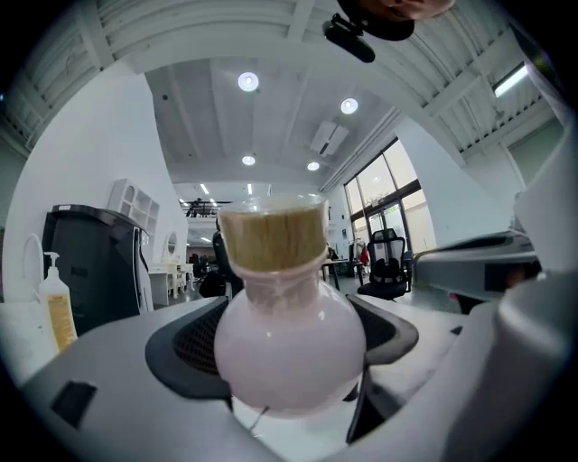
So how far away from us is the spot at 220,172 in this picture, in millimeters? Approx. 5640 mm.
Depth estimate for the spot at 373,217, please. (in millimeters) Approx. 4651 mm.
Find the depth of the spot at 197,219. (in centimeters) Approx. 525.9 cm.
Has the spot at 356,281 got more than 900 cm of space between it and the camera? No.
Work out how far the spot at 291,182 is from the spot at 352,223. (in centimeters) Approx. 352.8 cm.
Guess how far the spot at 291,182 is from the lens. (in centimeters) Approx. 658.8 cm.
